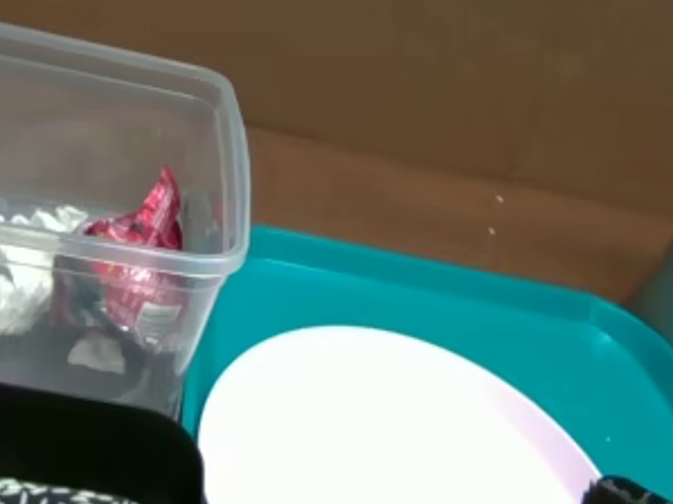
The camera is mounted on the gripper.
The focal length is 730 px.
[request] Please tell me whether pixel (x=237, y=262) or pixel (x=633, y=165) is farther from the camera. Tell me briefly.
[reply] Pixel (x=633, y=165) lies farther out.
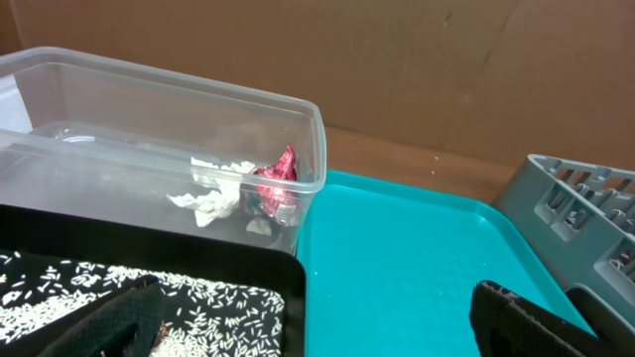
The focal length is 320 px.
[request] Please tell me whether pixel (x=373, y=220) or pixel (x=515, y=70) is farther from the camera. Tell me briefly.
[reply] Pixel (x=515, y=70) lies farther out.
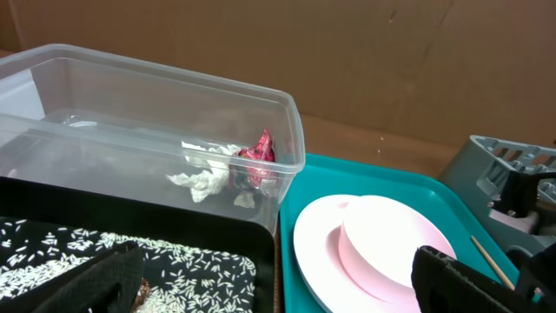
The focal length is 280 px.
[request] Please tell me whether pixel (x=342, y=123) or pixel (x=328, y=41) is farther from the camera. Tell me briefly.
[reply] Pixel (x=342, y=123) lies farther out.
